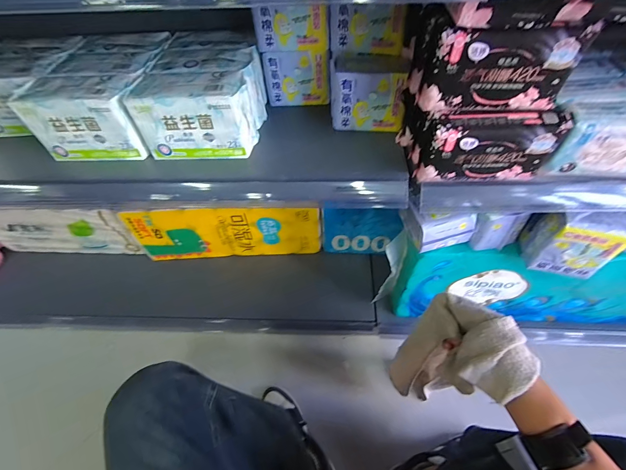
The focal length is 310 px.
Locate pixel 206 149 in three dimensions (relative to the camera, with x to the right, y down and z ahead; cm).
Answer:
(-17.6, -14.2, 50.8)

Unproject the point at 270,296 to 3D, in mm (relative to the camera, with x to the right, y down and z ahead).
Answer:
(-139, 202, 1008)

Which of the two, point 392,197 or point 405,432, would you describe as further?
point 405,432

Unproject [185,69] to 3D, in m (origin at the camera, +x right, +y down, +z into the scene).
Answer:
(-0.204, -0.265, 0.491)

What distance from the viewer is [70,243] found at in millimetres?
978

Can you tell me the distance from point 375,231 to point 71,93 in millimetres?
714

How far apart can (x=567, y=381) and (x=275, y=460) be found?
1.687 m

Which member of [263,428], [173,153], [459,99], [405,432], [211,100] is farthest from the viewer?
[405,432]

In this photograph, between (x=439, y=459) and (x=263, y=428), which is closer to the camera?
(x=263, y=428)

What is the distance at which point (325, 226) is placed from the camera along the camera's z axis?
0.875 metres

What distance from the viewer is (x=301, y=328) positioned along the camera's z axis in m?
0.932

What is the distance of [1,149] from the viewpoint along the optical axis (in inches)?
23.88

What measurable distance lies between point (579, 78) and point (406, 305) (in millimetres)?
558

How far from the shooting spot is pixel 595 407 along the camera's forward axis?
1.504 m

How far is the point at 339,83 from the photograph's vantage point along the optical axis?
0.486 m

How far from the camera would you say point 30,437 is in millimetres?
1332

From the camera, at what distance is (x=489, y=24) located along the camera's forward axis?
31.9 cm

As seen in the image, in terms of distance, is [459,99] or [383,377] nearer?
[459,99]

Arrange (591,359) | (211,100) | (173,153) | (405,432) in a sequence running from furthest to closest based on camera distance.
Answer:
1. (591,359)
2. (405,432)
3. (173,153)
4. (211,100)

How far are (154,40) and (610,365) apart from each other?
2071 millimetres

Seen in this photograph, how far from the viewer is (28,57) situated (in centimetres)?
54.9

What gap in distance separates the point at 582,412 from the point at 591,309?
1.261 meters

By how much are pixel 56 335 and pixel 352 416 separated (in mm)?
1517
